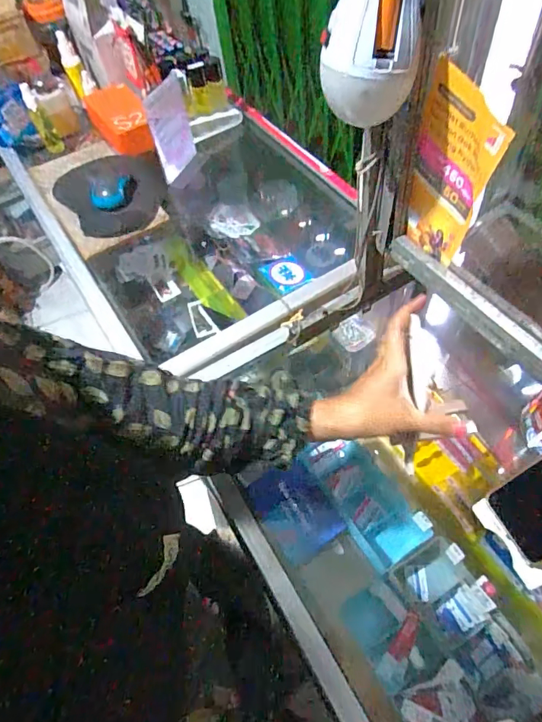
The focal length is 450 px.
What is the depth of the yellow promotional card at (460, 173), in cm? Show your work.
Opposite edges: (478, 86), (429, 254)
Physical size ≈ 16.6 cm
Size in pixels = sqrt((478 - 429)^2 + (254 - 86)^2) = 175 px
Depth = focal length * physical size / size in pixels = 450 * 16.6 / 175 = 42.7 cm
